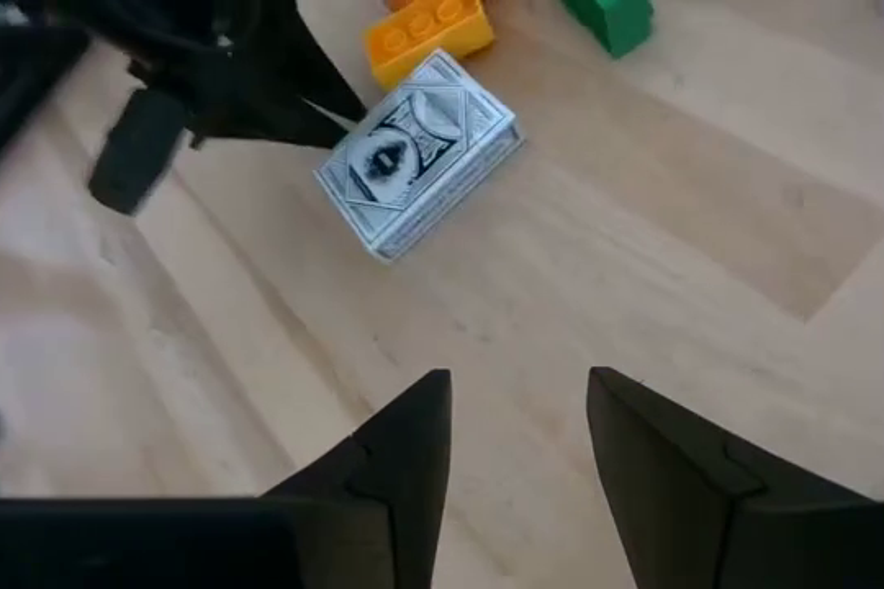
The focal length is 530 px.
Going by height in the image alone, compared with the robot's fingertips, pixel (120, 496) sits lower.
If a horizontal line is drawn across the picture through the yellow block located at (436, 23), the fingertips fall below it.
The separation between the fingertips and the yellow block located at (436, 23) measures 22.2 centimeters.
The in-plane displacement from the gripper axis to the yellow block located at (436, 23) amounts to 2.6 centimeters left and 9.2 centimeters up.
